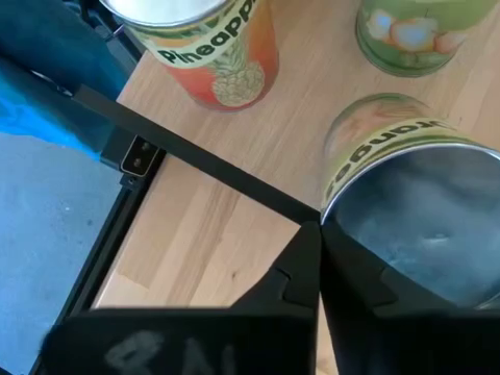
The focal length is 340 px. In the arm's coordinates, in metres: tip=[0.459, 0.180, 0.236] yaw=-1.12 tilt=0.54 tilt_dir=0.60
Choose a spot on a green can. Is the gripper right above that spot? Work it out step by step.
Green can: at (413, 31)
Spot straight below the gripper: (311, 246)
Offset right in the image ≈ 0.052 m
Offset up in the image ≈ 0.105 m
Image right, in the arm's axes = (cos(yaw), sin(yaw)) = (cos(-1.12), sin(-1.12)) = (0.436, -0.900)
Image up, in the arm's axes = (-sin(yaw), cos(yaw)) = (0.900, 0.436)
Move = offset right × image right + offset up × image up = 0.052 × (0.436, -0.900) + 0.105 × (0.900, 0.436) = (0.117, -0.001) m
Target = tip + move = (0.459, 0.180) + (0.117, -0.001) = (0.576, 0.179) m
Length of the move = √(0.117² + (-0.001)²) = 0.117 m
Lined up (within 0.02 m)? 0.117 ≥ 0.02, so no
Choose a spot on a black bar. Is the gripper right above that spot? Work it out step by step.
Black bar: at (230, 175)
Spot straight below the gripper: (311, 246)
Offset right in the image ≈ -0.043 m
Offset up in the image ≈ 0.036 m
Image right, in the arm's axes = (cos(yaw), sin(yaw)) = (cos(-1.12), sin(-1.12)) = (0.436, -0.900)
Image up, in the arm's axes = (-sin(yaw), cos(yaw)) = (0.900, 0.436)
Move = offset right × image right + offset up × image up = -0.043 × (0.436, -0.900) + 0.036 × (0.900, 0.436) = (0.014, 0.054) m
Target = tip + move = (0.459, 0.180) + (0.014, 0.054) = (0.473, 0.234) m
Length of the move = √(0.014² + 0.054²) = 0.056 m
Lined up (within 0.02 m)? 0.056 ≥ 0.02, so no
